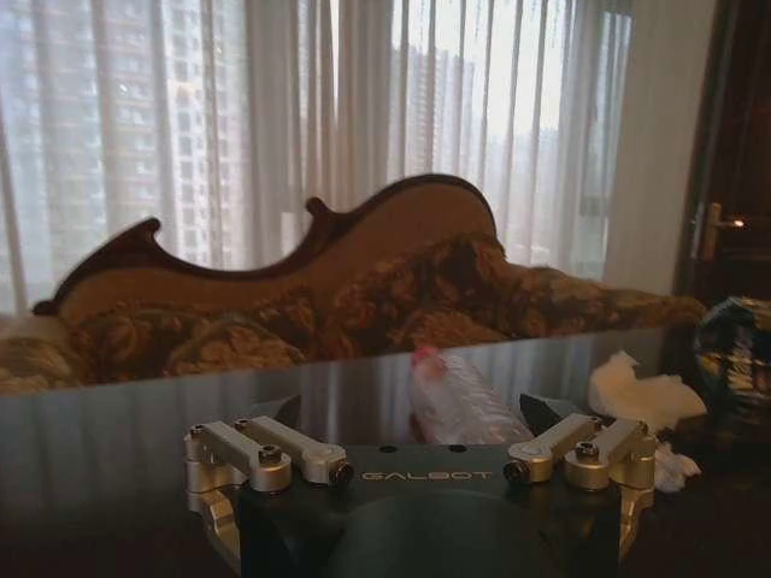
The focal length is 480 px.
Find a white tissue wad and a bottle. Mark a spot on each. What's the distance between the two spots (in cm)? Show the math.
White tissue wad: pixel (659, 400), depth ≈ 42.7 cm
Bottle: pixel (455, 408), depth ≈ 31.6 cm
Gap in the image plane ≈ 20.2 cm
Depth gap = 42.7 - 31.6 = 11.1 cm
Total distance = sqrt(gap in the image plane^2 + depth gap^2) = sqrt(20.2^2 + 11.1^2) = 23.0 cm
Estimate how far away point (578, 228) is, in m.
3.06
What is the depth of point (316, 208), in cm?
175.0
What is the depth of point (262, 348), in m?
1.34
